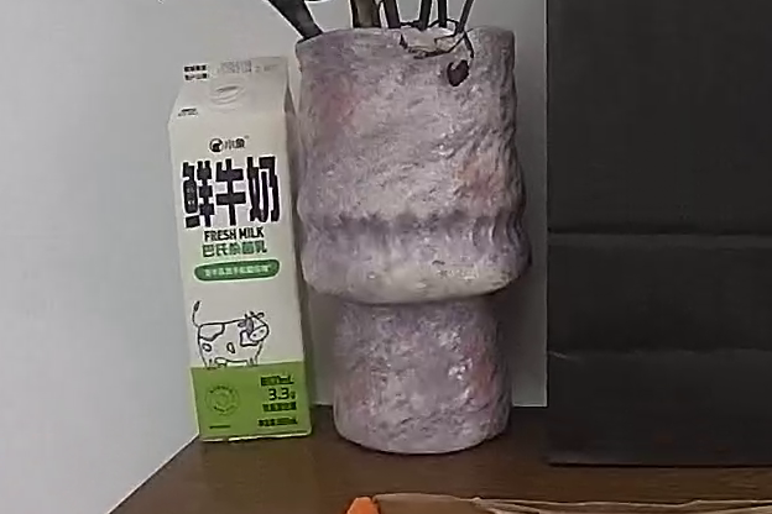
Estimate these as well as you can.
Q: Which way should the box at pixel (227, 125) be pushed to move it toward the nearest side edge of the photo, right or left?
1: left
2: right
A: 1
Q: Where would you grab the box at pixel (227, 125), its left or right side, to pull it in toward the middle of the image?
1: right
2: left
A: 1
